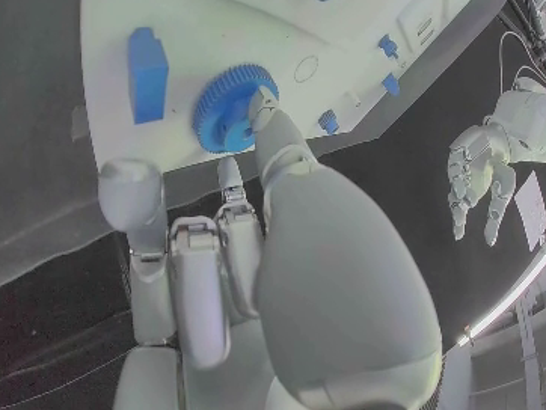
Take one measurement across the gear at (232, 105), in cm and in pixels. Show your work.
Physical span ~ 5.6 cm
Edge pixels: (209, 152), (253, 65)
Span in pixels = sqrt((253 - 209)**2 + (152 - 65)**2) = 97 px
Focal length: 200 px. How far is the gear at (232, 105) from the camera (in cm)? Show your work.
Distance = focal length * physical span / span in pixels = 200 * 5.6 / 97 = 11.5 cm
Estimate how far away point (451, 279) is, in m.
0.816
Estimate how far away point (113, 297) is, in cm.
45.8
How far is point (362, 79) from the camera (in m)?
0.231
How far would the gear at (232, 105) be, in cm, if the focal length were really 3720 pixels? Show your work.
Distance = focal length * physical span / span in pixels = 3720 * 5.6 / 97 = 214.8 cm
